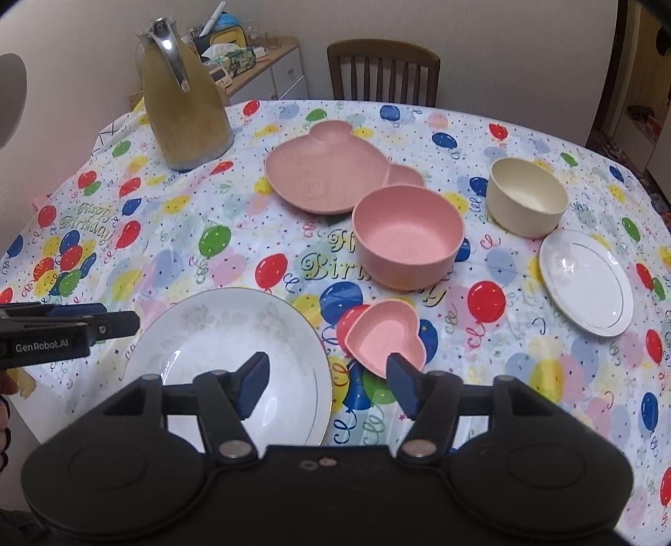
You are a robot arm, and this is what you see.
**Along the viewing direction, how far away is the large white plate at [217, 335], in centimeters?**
Estimated at 29.5 centimeters.

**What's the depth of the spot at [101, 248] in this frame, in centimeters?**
40.0 centimeters or so.

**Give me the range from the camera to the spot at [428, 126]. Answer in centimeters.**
Around 50.0 centimeters.

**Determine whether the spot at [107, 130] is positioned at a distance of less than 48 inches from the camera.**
yes

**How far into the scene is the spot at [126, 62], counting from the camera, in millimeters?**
607 millimeters from the camera.

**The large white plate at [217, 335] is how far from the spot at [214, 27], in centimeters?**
It's about 117.5 centimeters.

